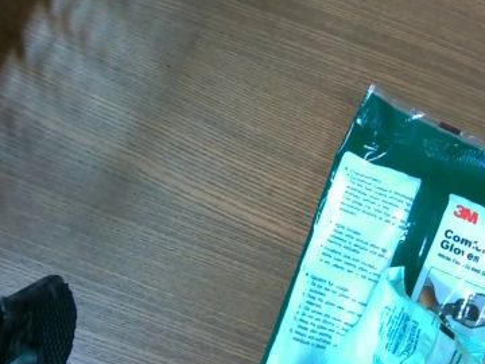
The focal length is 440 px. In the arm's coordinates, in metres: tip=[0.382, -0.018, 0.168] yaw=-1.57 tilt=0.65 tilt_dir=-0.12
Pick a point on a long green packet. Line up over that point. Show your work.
Long green packet: pixel (431, 198)
Spot straight below the gripper: (275, 254)
Gap right in the image ≈ 0.096 m
Gap up in the image ≈ 0.034 m
Image right, in the arm's axes = (cos(yaw), sin(yaw)) = (cos(-1.57), sin(-1.57)) = (0.001, -1.000)
Image up, in the arm's axes = (-sin(yaw), cos(yaw)) = (1.000, 0.001)
Move = gap right × image right + gap up × image up = 0.096 × (0.001, -1.000) + 0.034 × (1.000, 0.001) = (0.034, -0.096) m
Target = tip + move = (0.382, -0.018) + (0.034, -0.096) = (0.416, -0.114) m
Length of the move = √(0.034² + (-0.096)²) = 0.102 m
Already lined up (within 0.02 m)? 0.102 ≥ 0.02, so no
